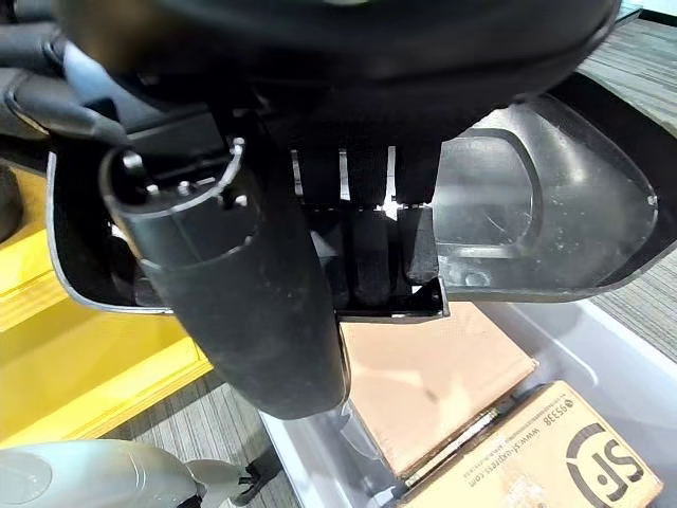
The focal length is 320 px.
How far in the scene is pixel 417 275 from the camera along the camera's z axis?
3.68 inches

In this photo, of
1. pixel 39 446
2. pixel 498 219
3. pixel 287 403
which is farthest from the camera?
pixel 39 446

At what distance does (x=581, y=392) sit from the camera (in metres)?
0.46

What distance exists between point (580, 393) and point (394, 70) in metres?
0.57

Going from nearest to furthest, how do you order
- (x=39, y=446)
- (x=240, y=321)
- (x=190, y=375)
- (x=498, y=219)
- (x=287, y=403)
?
(x=240, y=321)
(x=287, y=403)
(x=498, y=219)
(x=39, y=446)
(x=190, y=375)

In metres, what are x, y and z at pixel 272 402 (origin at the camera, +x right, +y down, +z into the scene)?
(-0.018, 0.039, 0.089)

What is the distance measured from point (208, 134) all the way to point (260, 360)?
5.0 centimetres

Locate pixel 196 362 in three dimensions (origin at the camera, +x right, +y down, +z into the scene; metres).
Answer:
(-0.308, 0.216, 0.692)

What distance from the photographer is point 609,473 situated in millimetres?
376

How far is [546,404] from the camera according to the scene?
42.0 centimetres

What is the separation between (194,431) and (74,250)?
0.85 metres

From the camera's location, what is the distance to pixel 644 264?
0.14 meters

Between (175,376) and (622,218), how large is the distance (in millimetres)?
759

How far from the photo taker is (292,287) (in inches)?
2.81

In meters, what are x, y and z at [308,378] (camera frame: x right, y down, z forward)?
(-0.008, 0.031, 0.086)

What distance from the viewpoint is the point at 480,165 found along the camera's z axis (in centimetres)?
17.4

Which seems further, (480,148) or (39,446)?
(39,446)

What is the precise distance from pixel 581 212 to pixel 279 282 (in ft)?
0.55

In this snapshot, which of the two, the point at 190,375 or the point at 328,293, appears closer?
the point at 328,293

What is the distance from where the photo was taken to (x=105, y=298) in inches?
4.81

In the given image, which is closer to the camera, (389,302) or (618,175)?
(389,302)

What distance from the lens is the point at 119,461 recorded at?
0.36m

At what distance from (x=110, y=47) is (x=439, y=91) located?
4.8 centimetres
